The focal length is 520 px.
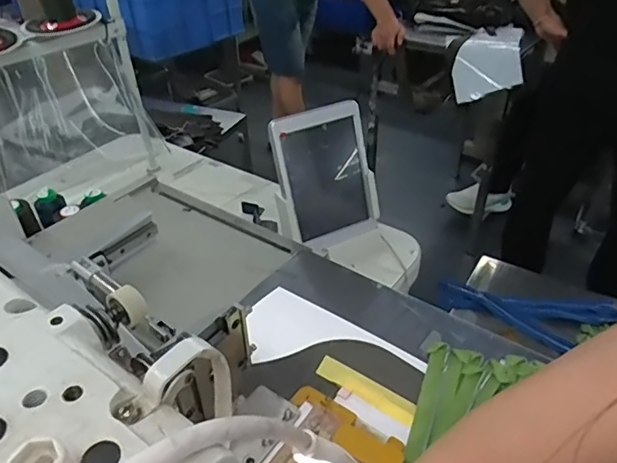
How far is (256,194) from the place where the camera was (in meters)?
1.017

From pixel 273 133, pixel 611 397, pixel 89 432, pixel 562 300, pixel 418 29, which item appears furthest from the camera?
pixel 418 29

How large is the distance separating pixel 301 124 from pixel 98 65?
0.459m

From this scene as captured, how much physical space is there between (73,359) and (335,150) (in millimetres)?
624

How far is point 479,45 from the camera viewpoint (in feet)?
5.756

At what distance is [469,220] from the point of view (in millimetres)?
2118

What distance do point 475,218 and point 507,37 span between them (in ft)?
2.289

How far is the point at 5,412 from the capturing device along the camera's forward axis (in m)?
0.193

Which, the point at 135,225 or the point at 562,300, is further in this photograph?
the point at 562,300

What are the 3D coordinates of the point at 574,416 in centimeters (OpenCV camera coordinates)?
(14.2, 9.8, 27.7)

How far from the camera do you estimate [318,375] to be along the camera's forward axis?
1.695 ft

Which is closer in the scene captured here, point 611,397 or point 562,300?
point 611,397

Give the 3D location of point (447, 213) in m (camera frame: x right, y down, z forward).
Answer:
(0.577, -0.075, 2.158)

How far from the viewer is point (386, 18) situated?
73.32 inches

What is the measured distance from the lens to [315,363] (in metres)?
0.528

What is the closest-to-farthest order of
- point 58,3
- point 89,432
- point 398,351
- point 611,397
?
point 89,432, point 611,397, point 398,351, point 58,3

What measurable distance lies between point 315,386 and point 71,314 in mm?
309

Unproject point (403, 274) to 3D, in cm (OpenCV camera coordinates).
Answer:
(14.6, 6.7, 80.3)

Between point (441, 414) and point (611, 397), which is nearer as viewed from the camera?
point (611, 397)

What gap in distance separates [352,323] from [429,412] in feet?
0.424

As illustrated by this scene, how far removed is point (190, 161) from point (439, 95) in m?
1.074

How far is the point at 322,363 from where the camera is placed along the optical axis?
20.75 inches

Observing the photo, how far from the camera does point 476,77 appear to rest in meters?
1.754
